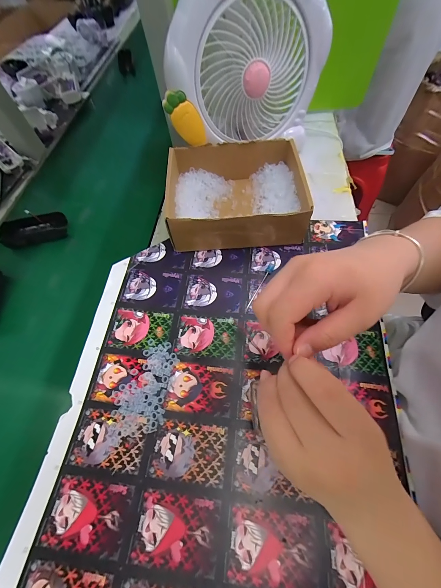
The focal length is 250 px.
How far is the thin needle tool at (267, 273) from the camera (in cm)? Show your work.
Opposite edges: (273, 261), (245, 313)
Actual size parallel to the image plane: about 8.6 cm
Size in pixels = sqrt((273 - 245)^2 + (313 - 261)^2) = 59 px
Depth = focal length * actual size / size in pixels = 250 * 8.6 / 59 = 36.4 cm
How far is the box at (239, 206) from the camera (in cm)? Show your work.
Opposite edges: (163, 201), (312, 201)
Actual size parallel to the image plane: about 24.2 cm
Size in pixels = 312 - 163 = 149 px
Depth = focal length * actual size / size in pixels = 250 * 24.2 / 149 = 40.6 cm
